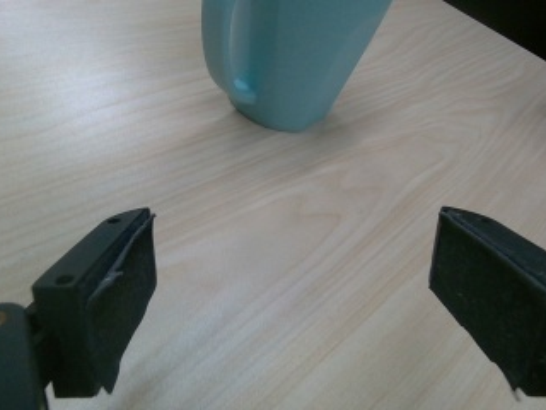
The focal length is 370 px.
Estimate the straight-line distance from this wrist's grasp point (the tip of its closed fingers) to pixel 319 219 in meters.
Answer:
0.09

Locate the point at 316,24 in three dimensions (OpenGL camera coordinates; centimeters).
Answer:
(2.1, 8.7, -17.9)

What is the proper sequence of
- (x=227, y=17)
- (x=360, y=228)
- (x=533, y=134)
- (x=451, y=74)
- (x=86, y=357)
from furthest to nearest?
(x=451, y=74)
(x=533, y=134)
(x=360, y=228)
(x=227, y=17)
(x=86, y=357)

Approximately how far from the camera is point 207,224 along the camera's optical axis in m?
0.18

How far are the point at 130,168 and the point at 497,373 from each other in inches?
7.85

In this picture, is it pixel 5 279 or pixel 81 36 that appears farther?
pixel 81 36

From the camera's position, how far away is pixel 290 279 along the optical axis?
172 mm

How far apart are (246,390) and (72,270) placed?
96mm

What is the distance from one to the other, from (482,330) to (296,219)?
4.75 inches

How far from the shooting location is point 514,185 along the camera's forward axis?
272mm

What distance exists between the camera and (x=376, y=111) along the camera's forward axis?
284 mm

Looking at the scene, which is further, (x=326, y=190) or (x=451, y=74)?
(x=451, y=74)

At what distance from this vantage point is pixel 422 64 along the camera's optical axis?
1.198 ft

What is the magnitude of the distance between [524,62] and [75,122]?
493 mm

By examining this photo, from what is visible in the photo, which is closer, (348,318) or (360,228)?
(348,318)

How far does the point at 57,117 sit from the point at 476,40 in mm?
469

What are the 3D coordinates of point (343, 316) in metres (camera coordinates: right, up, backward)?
(0.032, -0.050, -0.167)

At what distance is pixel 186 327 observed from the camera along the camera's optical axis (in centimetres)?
14.5

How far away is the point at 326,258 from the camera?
0.18 meters

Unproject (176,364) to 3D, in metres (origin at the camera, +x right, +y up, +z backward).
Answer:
(-0.036, -0.059, -0.136)

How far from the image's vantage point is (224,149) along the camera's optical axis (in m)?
0.21

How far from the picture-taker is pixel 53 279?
62mm

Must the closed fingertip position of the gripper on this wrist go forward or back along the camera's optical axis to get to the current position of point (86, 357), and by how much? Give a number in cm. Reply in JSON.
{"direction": "back", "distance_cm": 4.9}

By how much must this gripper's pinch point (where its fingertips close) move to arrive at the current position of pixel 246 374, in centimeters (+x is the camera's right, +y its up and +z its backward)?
(-1.6, -5.8, -2.8)

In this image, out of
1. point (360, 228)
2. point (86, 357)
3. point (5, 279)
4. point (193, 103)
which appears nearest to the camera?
point (86, 357)

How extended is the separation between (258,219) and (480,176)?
17.5 cm

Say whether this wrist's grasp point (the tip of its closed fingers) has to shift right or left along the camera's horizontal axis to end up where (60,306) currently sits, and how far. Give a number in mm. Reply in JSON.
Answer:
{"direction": "left", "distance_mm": 42}
